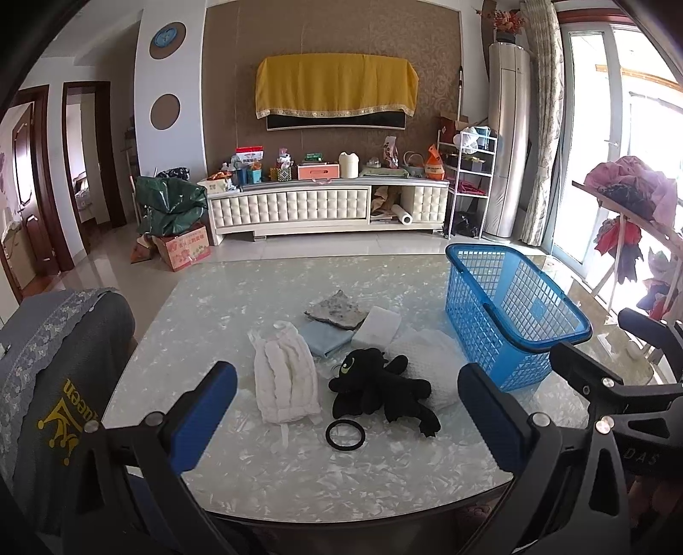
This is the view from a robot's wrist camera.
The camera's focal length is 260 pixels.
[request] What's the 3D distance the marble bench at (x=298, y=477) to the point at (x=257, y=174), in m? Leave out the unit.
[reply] 1.64
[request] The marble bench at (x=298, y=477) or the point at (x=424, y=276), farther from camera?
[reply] point at (x=424, y=276)
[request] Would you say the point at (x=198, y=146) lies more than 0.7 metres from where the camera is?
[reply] Yep
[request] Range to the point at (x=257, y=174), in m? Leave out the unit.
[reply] 1.50
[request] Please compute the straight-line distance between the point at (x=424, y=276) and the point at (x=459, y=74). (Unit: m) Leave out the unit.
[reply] 1.97
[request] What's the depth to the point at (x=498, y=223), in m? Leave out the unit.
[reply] 1.77
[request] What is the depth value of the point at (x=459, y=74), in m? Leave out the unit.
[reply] 1.41
